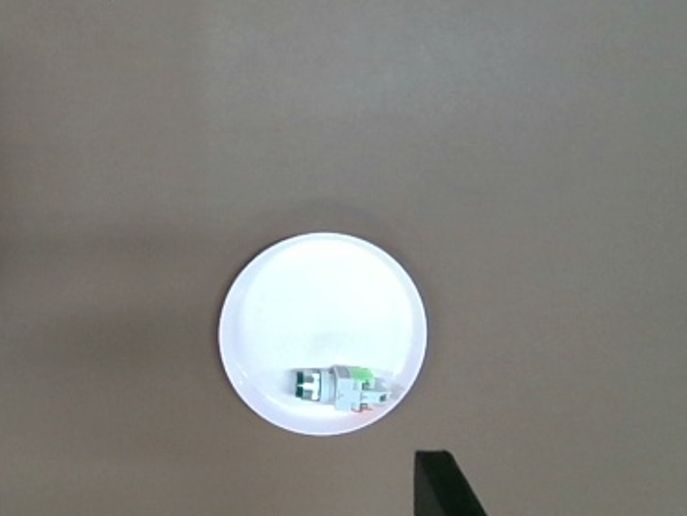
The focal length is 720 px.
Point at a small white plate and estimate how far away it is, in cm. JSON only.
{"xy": [324, 300], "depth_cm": 64.1}
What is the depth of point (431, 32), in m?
0.620
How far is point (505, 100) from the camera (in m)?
0.627
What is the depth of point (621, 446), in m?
0.660
